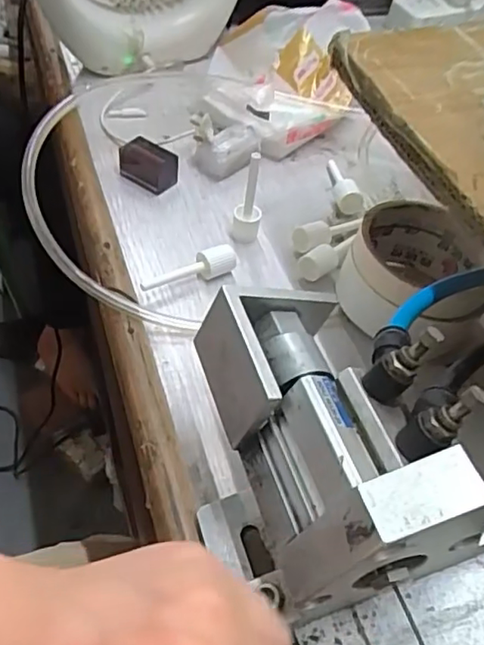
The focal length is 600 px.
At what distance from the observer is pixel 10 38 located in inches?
34.30

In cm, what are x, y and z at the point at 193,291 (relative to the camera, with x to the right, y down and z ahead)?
(-3.2, -2.0, 38.7)

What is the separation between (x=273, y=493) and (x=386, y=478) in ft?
0.17

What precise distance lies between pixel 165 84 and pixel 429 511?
446 millimetres

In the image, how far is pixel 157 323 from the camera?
1.166 ft

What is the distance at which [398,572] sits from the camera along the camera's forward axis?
8.00 inches

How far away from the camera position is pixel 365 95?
30.7 centimetres

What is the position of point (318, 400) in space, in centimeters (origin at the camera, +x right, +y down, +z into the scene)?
(2.7, 2.8, 21.5)

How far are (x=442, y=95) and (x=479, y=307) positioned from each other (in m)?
0.12

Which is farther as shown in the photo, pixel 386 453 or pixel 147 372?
pixel 147 372

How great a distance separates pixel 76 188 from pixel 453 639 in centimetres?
35.6

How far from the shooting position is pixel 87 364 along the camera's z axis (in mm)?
1042

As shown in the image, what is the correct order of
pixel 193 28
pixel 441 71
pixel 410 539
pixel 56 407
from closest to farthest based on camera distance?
pixel 410 539, pixel 441 71, pixel 193 28, pixel 56 407

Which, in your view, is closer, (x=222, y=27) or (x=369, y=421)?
(x=369, y=421)

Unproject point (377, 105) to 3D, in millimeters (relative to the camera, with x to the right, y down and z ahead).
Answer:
(66, -105, 301)

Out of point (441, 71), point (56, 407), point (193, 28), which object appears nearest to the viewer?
point (441, 71)

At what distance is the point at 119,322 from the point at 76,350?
721mm

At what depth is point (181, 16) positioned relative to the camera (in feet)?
1.80

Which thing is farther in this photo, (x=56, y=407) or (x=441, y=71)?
(x=56, y=407)

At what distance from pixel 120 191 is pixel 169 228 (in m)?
0.05

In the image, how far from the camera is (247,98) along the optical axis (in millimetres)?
458

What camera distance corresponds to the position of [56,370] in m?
1.05

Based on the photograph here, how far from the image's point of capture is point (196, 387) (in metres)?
0.33
